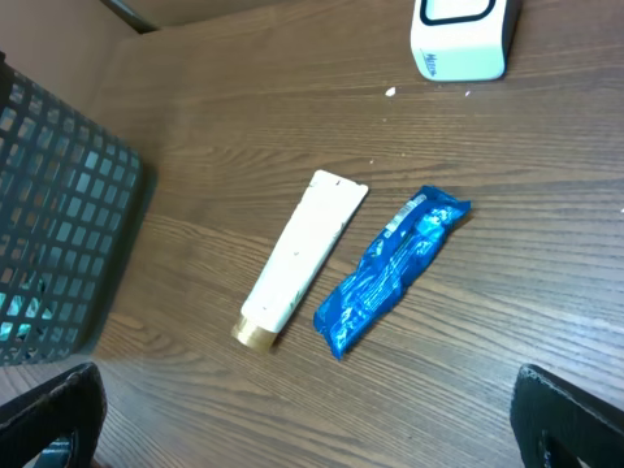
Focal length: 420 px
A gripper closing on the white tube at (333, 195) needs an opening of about 5.5cm.
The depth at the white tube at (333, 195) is 47.7cm.
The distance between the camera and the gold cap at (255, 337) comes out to 45.1cm.
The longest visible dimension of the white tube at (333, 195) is 21.1cm.
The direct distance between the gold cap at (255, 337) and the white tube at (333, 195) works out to 17.8cm.
